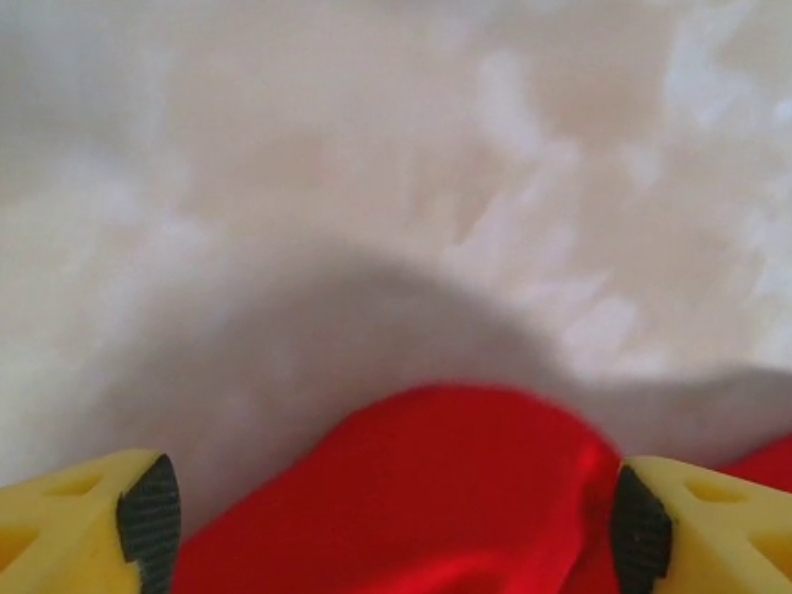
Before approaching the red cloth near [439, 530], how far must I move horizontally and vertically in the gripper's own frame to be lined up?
8 millimetres to the right, 33 millimetres down
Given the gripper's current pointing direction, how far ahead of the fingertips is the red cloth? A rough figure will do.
about 22 millimetres
